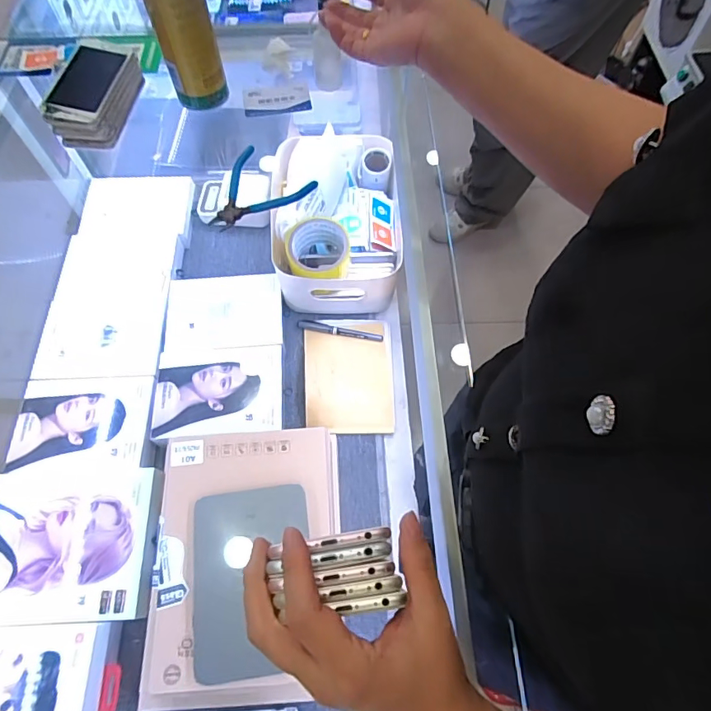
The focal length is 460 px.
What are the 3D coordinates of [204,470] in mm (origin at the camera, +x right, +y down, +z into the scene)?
(-190, 145, 578)

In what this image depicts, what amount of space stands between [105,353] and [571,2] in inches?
45.01

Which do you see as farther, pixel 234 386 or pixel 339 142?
pixel 339 142

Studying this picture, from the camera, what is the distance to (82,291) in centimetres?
73.9

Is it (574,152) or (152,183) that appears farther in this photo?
(152,183)

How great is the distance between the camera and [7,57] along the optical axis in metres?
0.62

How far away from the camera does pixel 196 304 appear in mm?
726

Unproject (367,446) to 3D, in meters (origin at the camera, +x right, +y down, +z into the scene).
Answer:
(0.017, 0.133, 0.670)

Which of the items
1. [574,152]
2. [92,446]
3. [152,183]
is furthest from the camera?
[152,183]

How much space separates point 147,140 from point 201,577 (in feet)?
2.83

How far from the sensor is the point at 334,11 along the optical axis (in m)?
0.44

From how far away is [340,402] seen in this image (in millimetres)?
685

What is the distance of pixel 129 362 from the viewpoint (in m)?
0.68

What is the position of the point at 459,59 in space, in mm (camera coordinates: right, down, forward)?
(80, -228, 362)

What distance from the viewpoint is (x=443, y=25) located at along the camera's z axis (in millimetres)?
359

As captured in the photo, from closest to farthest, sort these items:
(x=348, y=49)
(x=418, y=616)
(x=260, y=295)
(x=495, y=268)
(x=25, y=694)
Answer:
(x=418, y=616) < (x=348, y=49) < (x=25, y=694) < (x=260, y=295) < (x=495, y=268)

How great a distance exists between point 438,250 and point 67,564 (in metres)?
1.36

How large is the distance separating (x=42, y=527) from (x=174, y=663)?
0.24m

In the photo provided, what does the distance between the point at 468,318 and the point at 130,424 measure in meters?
1.24

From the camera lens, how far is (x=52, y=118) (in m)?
0.52

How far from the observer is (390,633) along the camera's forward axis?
0.23 m

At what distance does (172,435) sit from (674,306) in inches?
23.60

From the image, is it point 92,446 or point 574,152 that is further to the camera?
point 92,446
